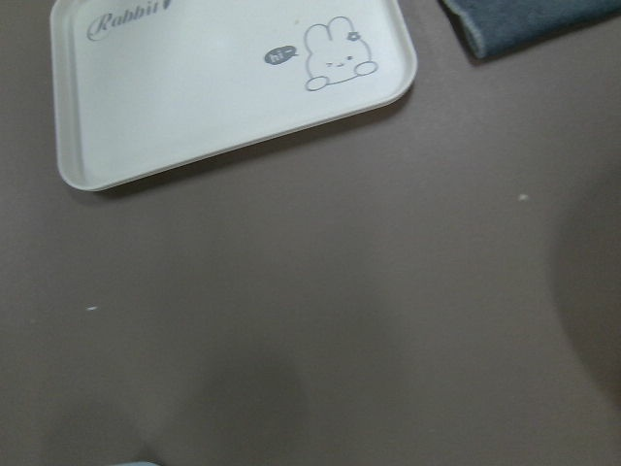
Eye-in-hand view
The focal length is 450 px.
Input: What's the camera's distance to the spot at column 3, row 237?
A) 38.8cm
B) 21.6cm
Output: A
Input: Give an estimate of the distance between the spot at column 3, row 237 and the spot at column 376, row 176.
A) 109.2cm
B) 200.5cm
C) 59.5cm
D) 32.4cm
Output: D
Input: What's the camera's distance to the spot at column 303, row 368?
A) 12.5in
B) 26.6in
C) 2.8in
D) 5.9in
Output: A
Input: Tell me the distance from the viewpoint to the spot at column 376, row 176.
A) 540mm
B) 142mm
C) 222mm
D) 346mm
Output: D
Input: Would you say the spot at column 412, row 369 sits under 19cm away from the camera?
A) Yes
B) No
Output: B
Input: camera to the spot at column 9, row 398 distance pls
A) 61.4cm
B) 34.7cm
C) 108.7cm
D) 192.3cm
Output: B
